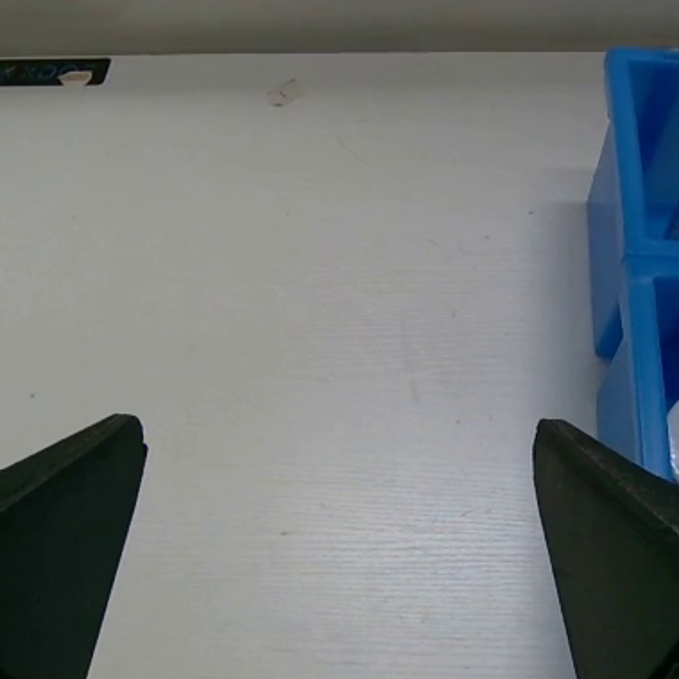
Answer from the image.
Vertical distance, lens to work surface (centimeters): 37
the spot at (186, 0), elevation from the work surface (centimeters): 4
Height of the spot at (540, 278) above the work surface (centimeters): 0
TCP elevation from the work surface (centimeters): 24
